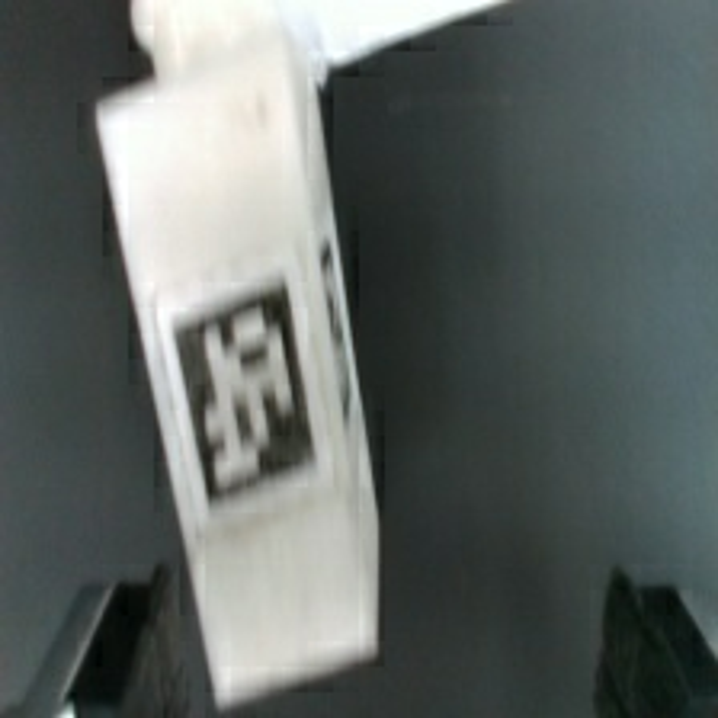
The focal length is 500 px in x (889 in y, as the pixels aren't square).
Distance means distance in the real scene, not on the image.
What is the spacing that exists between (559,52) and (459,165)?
23 millimetres

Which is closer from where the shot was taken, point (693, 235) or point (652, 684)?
point (652, 684)

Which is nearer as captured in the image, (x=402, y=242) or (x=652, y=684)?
(x=652, y=684)

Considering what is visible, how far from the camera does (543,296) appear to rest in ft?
0.363

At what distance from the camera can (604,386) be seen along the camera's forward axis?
0.113 m

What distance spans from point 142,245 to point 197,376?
0.048ft

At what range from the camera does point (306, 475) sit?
0.285 ft

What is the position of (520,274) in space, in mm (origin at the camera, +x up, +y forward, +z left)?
(10, 110, -34)

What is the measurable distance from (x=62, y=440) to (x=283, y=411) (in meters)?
0.066

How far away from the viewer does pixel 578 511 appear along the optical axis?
0.118m

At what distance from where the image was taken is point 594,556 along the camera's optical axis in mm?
119

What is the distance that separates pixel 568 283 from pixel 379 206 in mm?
42

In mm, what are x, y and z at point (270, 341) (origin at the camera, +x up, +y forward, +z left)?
(1, 83, 15)

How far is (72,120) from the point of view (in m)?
0.107

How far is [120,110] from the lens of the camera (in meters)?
0.079

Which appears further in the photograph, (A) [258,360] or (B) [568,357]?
(B) [568,357]

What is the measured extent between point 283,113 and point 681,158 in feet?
0.273

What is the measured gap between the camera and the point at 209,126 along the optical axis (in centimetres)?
7.9

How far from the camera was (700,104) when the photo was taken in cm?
10.4

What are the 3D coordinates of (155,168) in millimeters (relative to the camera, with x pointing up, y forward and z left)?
(16, 80, 33)

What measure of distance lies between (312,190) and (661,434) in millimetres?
86
